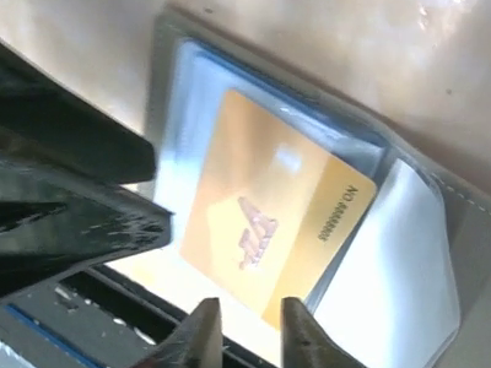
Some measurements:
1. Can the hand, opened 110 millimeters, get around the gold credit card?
yes
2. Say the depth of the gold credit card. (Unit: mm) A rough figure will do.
174 millimeters
